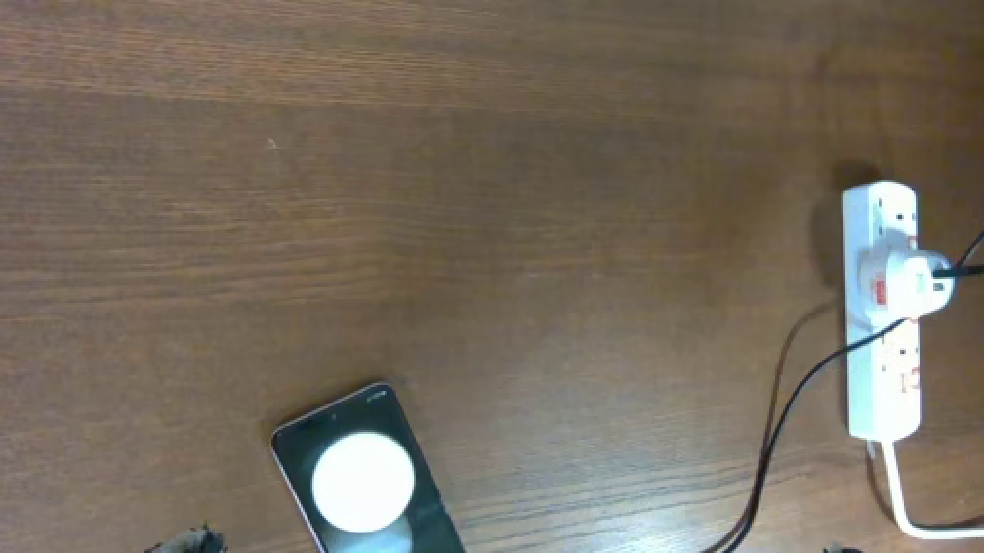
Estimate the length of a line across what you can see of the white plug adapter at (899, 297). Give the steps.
Physical span ≈ 20.2 cm
Endpoints: (896, 184), (903, 436)
Span in pixels = √((903 - 896)² + (436 - 184)²) = 252 px
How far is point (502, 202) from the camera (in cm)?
38.9
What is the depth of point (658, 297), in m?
0.439
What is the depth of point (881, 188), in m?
0.495
